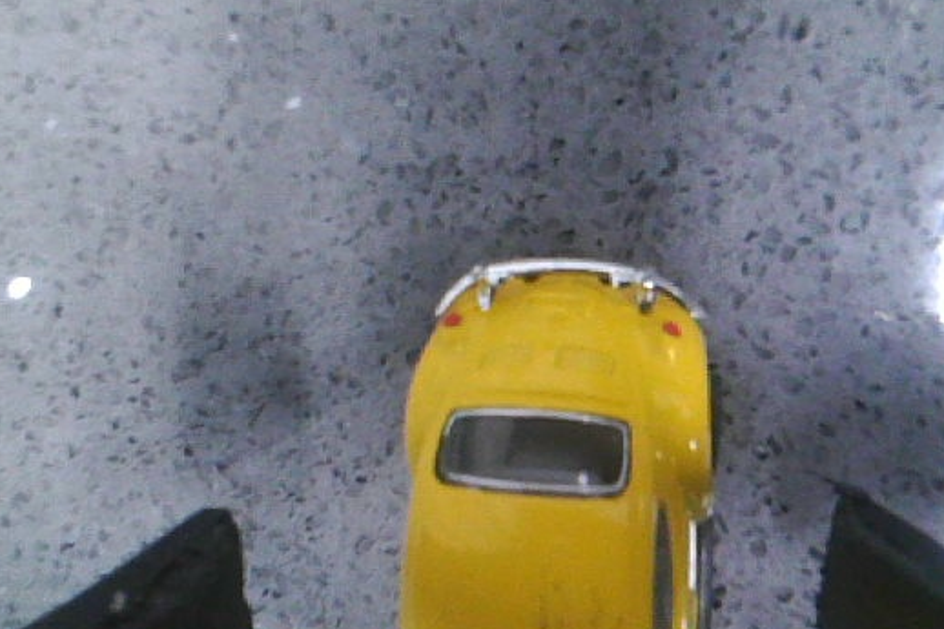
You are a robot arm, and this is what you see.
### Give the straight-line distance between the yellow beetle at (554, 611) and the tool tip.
About 0.9 cm.

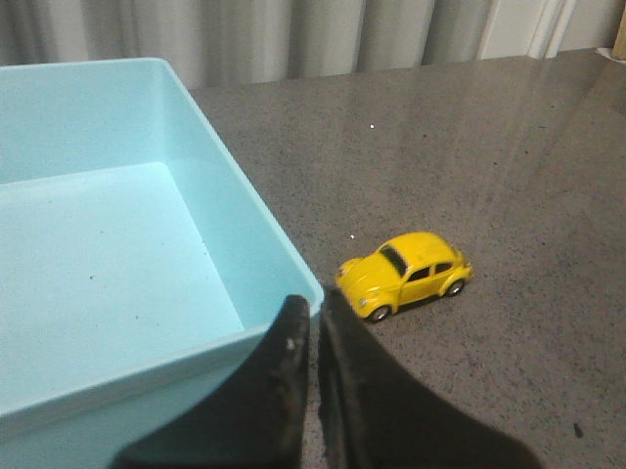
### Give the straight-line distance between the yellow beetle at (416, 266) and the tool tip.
About 23.1 cm.

